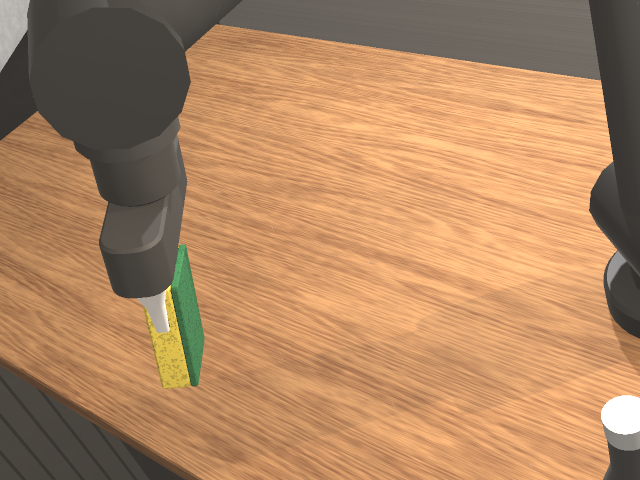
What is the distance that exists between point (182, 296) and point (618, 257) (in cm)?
45.1

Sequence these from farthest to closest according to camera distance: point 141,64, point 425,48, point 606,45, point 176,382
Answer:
point 425,48 > point 176,382 > point 606,45 > point 141,64

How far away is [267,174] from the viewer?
135.7cm

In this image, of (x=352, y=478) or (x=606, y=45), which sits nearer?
(x=606, y=45)

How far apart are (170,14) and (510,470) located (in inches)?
19.98

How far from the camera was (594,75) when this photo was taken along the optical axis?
1454 millimetres

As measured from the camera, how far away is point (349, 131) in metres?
1.370

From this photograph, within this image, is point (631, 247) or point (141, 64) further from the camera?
point (631, 247)

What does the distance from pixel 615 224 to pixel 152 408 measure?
1.743 ft

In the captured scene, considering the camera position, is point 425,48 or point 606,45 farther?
point 425,48

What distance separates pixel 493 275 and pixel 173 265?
0.455 m

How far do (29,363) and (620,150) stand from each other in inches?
29.81

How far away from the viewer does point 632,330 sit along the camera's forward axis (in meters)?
0.944

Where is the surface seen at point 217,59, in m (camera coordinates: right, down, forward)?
(-0.171, -0.301, 1.654)

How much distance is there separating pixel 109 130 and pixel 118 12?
3.24 inches

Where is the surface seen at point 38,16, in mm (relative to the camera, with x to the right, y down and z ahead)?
(-183, -145, 643)

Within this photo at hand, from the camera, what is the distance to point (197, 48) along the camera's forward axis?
67.26 inches

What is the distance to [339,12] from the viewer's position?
1.731 m

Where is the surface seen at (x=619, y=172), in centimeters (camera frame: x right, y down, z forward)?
(26.0, -5.9, 86.1)

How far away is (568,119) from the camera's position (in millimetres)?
1233

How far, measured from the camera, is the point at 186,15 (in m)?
0.641

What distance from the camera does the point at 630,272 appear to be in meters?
0.967

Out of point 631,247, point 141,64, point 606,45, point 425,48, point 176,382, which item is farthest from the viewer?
point 425,48
